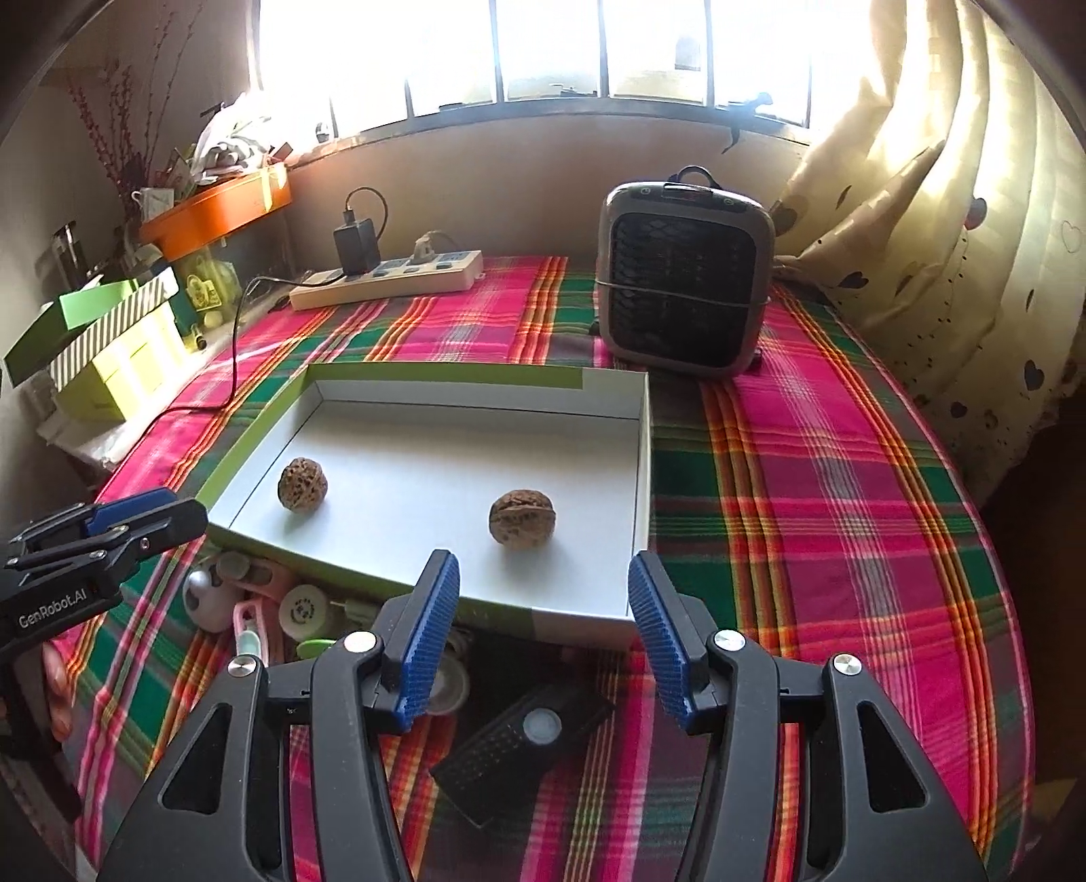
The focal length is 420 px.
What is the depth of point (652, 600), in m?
0.091
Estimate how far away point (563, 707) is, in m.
0.121
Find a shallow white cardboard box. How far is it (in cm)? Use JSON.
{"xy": [416, 445], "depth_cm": 24.5}
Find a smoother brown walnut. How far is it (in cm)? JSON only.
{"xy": [522, 519], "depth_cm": 17.7}
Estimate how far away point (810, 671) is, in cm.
6.5
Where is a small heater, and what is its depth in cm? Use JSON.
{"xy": [684, 261], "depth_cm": 22.6}
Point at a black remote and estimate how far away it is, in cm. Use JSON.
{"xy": [499, 767], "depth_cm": 10.6}
